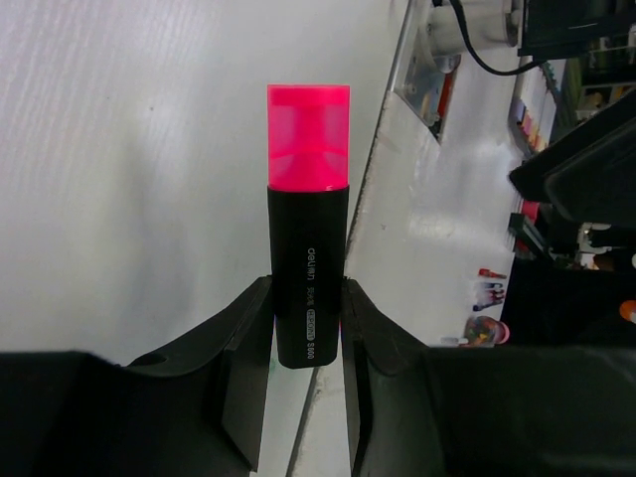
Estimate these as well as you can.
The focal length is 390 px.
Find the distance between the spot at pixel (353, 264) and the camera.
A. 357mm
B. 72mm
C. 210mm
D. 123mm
A. 357mm
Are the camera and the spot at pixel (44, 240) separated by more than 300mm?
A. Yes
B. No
B. No
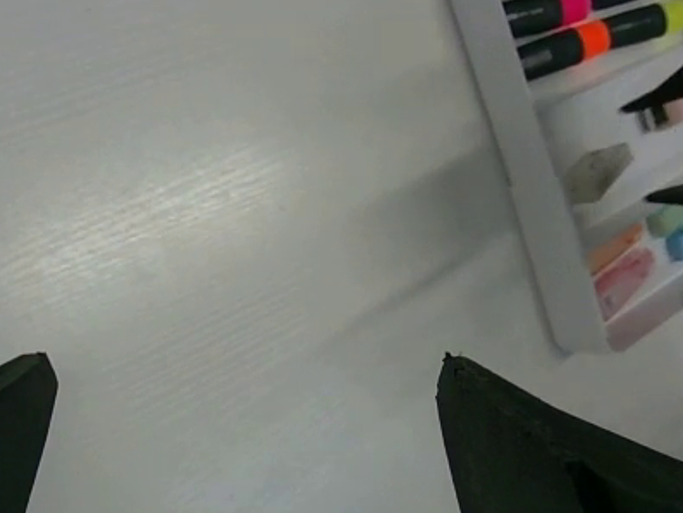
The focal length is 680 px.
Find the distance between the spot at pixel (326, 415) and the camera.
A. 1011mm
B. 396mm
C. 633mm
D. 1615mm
B. 396mm
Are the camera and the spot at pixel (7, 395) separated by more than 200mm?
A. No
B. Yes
A. No
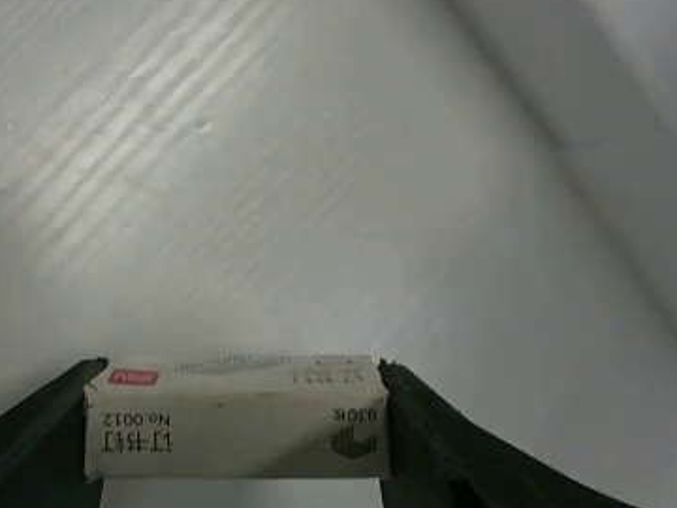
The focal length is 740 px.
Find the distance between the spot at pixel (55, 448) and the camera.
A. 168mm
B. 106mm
B. 106mm
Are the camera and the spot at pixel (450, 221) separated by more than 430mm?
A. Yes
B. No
B. No
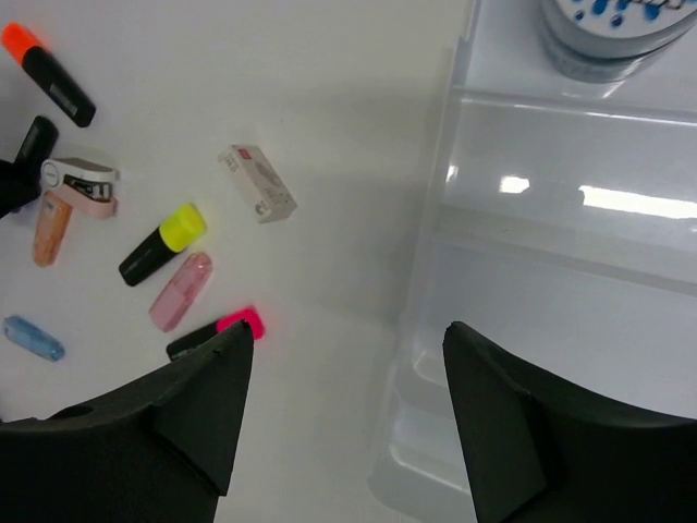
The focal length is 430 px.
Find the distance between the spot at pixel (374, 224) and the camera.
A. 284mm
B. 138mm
A. 284mm
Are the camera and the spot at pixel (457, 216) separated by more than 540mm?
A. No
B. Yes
A. No
